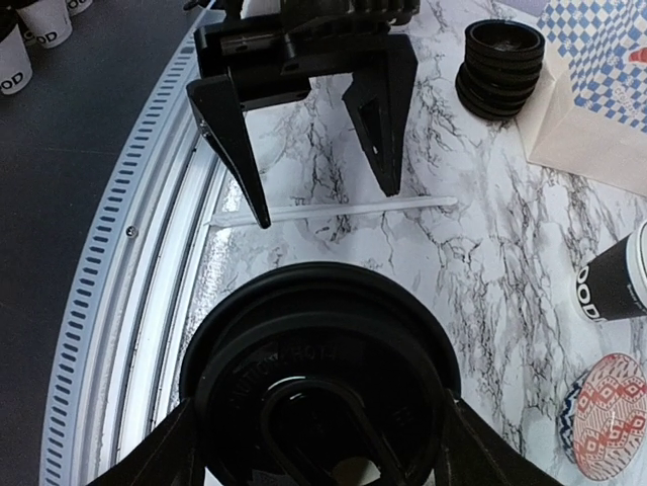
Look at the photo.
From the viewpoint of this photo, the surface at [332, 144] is 13.4in away.
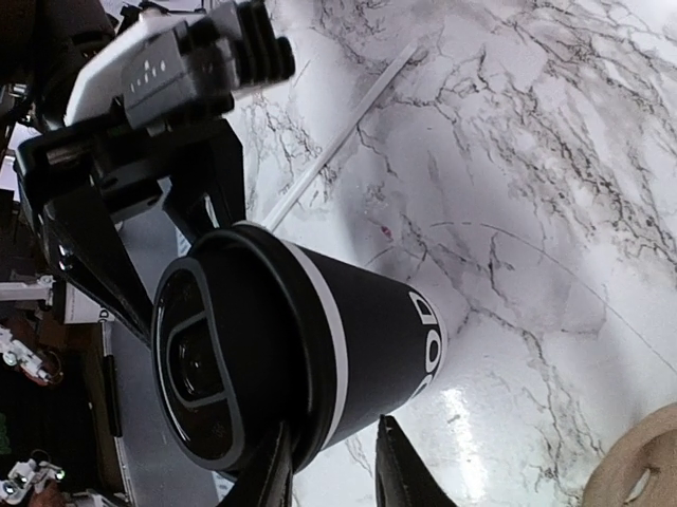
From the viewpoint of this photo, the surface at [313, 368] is 3.5in away.
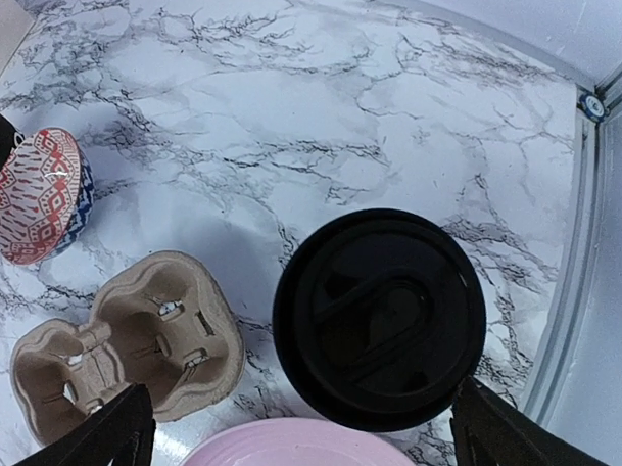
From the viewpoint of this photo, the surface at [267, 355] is 9.5in away.
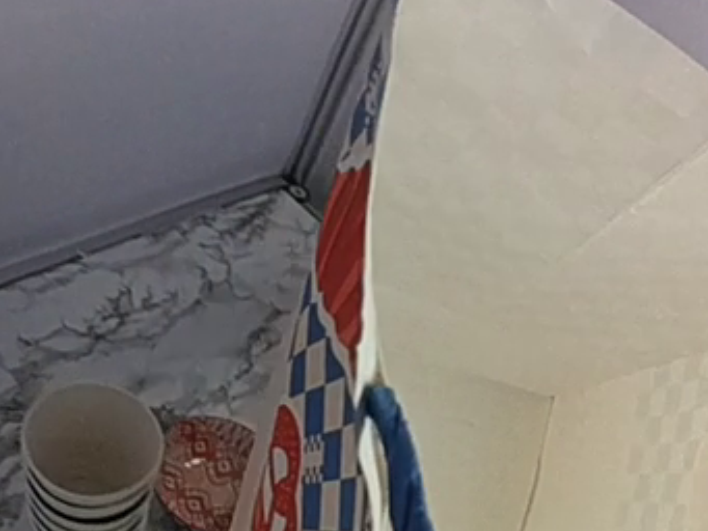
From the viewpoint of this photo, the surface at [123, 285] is 30.2in away.
